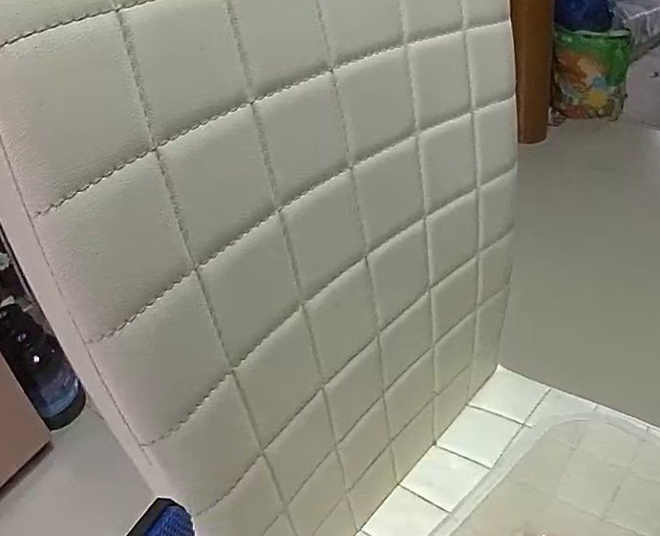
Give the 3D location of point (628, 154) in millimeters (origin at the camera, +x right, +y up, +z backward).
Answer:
(1155, 482, -2093)

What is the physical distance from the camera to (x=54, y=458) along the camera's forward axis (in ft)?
3.907

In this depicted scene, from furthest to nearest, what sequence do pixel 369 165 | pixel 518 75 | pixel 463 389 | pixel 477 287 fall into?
pixel 518 75 → pixel 463 389 → pixel 477 287 → pixel 369 165

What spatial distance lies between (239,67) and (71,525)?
1082 millimetres

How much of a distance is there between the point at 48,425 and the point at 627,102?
2776 millimetres

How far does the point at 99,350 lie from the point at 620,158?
2.240 meters

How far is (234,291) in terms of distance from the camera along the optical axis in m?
0.300

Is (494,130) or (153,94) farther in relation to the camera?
(494,130)

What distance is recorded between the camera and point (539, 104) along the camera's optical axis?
216.2cm

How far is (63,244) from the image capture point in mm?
221

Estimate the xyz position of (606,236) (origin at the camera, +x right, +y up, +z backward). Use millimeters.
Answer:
(820, 111, -1630)

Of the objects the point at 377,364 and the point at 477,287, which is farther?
the point at 477,287

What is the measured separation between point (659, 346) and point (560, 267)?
0.379 metres

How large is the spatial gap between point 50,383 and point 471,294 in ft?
3.639

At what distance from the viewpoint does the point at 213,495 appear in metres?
0.312

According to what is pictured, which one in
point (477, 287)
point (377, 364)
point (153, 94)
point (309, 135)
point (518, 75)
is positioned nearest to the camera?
point (153, 94)

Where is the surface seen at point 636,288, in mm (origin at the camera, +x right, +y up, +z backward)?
(805, -38, -1411)

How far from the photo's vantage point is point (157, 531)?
94 mm

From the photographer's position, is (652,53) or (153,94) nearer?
(153,94)

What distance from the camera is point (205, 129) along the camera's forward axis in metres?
0.268

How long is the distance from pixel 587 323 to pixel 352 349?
1116mm

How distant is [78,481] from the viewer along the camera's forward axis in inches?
44.43

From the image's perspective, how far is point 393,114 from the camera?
0.367 meters
